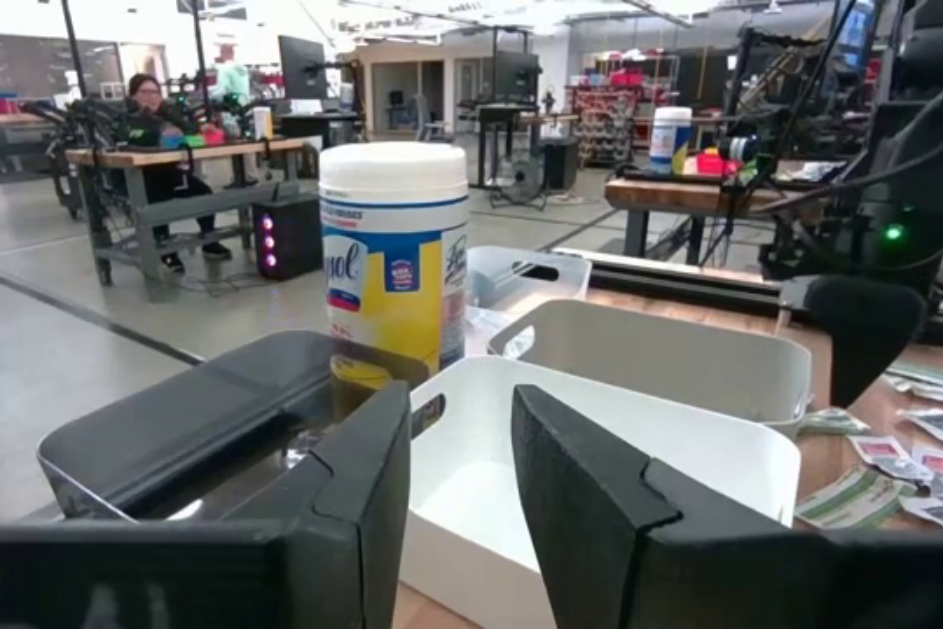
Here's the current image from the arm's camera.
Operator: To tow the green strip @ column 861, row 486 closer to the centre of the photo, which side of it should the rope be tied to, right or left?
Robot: left
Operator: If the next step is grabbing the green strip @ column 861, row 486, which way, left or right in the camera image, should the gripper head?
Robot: right
